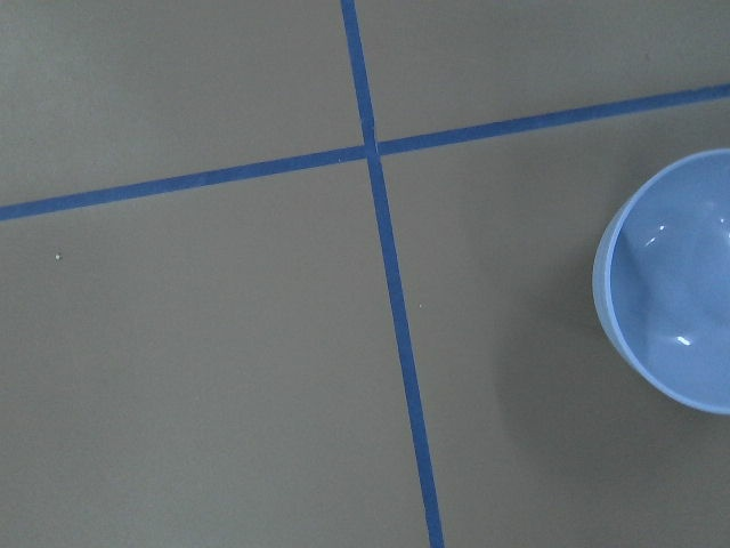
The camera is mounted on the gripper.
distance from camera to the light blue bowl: 37.2cm.
